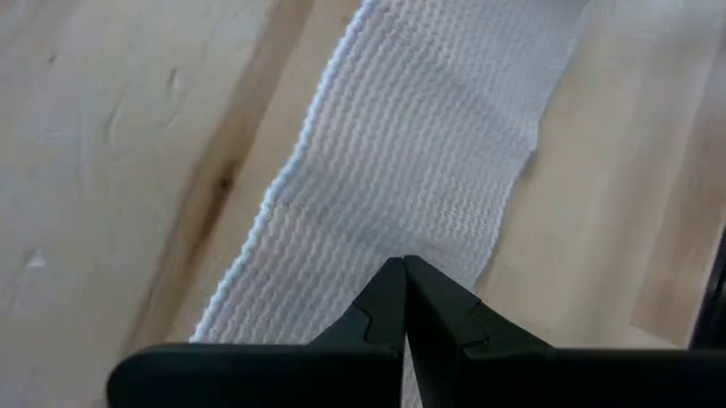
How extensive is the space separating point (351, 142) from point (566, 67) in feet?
0.32

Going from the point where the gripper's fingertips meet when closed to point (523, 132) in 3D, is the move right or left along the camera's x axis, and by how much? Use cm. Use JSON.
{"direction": "right", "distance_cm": 4.7}

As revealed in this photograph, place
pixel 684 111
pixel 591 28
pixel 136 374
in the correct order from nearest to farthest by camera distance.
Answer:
pixel 136 374 < pixel 591 28 < pixel 684 111

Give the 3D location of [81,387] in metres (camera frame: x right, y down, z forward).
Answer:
(-0.066, 0.042, 0.084)

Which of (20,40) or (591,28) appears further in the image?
(591,28)

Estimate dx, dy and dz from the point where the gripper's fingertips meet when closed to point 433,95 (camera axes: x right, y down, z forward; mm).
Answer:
(11, -54, 4)

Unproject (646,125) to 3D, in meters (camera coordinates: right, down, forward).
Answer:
(0.127, -0.037, 0.165)

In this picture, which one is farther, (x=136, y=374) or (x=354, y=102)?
(x=354, y=102)

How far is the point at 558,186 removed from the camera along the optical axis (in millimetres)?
144

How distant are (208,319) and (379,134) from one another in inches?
2.69

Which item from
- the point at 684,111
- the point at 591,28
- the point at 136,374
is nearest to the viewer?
the point at 136,374

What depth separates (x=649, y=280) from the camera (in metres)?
0.17

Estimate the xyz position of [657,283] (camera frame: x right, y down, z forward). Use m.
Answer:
(0.142, 0.037, 0.178)

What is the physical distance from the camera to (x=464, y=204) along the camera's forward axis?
12.3cm

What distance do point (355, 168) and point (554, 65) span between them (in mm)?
92

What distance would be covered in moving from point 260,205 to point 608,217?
0.482 ft

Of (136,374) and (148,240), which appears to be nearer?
(136,374)

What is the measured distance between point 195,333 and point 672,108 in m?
0.22

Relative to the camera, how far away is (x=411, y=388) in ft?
0.40

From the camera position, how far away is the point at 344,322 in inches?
2.54

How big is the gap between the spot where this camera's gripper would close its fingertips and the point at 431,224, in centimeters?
1.9

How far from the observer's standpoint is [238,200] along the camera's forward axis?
0.10 metres

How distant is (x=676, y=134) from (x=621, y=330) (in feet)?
0.32

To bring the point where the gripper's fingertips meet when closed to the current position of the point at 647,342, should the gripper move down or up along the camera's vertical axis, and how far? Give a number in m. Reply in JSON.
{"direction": "down", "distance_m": 0.047}

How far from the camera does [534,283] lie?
0.14 meters

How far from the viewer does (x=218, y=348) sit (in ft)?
0.11

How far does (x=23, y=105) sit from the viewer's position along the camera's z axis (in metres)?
0.08
